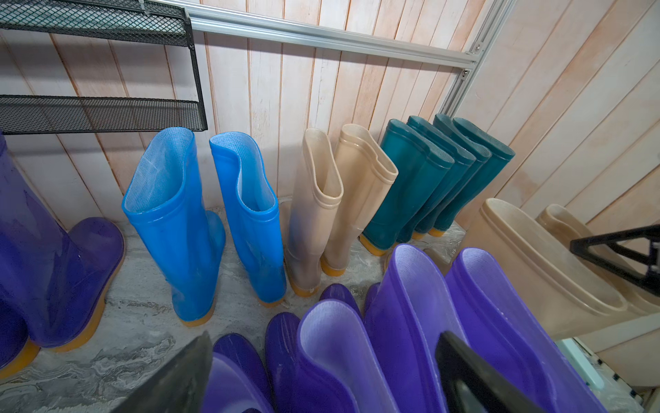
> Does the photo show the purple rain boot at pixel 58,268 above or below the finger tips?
Above
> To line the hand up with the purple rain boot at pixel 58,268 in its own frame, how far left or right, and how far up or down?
Left 36.0 cm; down 11.8 cm
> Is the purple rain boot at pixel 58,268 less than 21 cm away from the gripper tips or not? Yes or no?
No
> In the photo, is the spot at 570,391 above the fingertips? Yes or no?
No
